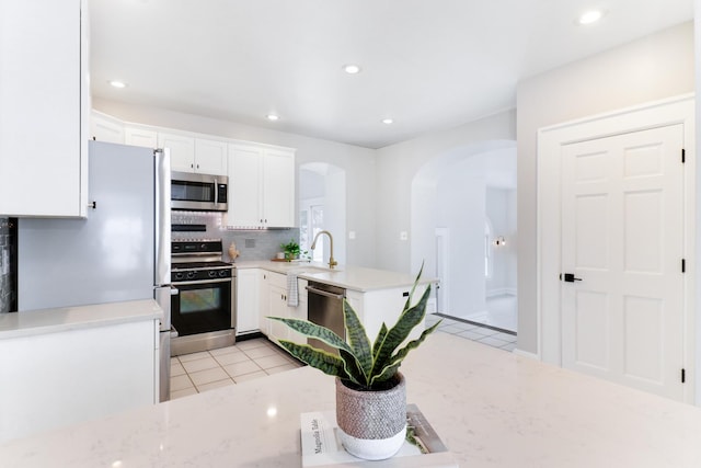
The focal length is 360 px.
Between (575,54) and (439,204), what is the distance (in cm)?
362

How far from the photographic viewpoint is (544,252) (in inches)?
120

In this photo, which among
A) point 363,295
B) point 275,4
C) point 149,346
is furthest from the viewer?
point 363,295

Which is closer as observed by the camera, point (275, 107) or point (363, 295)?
point (363, 295)

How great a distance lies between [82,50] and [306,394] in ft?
5.87

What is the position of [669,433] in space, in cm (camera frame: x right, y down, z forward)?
(67, 42, 74)

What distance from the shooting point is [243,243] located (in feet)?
15.0

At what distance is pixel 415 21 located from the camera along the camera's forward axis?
2.35 metres

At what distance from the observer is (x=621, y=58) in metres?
2.63

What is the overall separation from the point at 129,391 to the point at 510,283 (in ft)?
36.2

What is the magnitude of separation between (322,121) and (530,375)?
3.89 meters

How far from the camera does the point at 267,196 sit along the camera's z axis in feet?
14.6

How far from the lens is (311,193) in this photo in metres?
8.13

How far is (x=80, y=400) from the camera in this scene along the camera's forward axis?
5.47 feet

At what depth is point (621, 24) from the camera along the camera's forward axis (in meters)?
2.36

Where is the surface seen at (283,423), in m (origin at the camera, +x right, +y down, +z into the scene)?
(-0.15, 0.42, 0.79)

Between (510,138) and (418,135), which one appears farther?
(418,135)

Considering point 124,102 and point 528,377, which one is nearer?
point 528,377

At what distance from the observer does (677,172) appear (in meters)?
2.38

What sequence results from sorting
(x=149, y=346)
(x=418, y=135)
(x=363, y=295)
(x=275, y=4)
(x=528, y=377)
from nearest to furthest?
(x=528, y=377)
(x=149, y=346)
(x=275, y=4)
(x=363, y=295)
(x=418, y=135)

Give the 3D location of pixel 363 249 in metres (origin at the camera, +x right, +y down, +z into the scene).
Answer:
(0.20, 0.24, 5.66)

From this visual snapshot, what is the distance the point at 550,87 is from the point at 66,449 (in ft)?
12.0

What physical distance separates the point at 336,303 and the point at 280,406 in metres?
1.99
